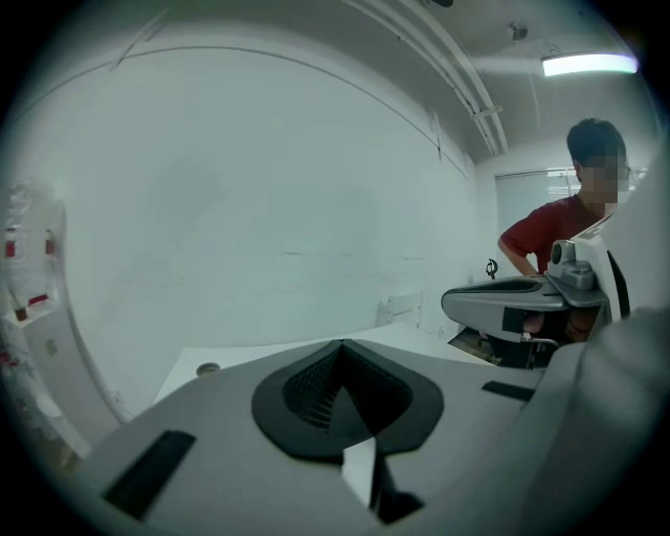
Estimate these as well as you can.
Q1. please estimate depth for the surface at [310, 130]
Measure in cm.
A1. Approximately 57.5 cm.

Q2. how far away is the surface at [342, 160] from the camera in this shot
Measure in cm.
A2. Approximately 67.2 cm.

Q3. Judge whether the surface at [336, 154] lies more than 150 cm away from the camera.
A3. Nope.

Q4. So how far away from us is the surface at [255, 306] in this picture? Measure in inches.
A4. Approximately 21.8 in.

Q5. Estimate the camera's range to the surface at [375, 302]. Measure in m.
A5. Approximately 0.849 m.

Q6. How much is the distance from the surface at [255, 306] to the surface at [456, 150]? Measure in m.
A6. Approximately 2.456 m.

